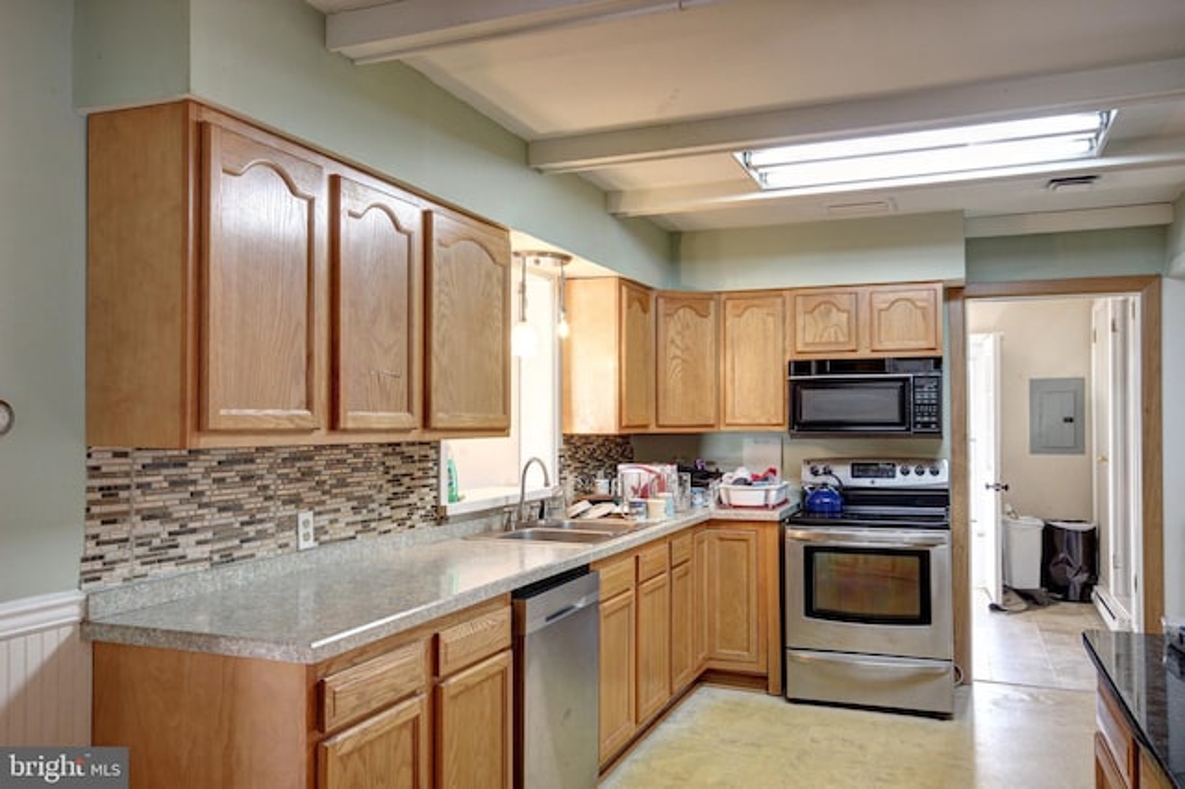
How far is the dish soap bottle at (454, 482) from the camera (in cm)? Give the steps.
Endpoints: (451, 456), (455, 502)
Physical size ≈ 18.3 cm
Size in pixels = √((455 - 451)² + (502 - 456)²) = 46 px
Focal length ≈ 900 px
Depth = focal length × physical size / size in pixels = 900 × 18.3 / 46 = 358.0 cm
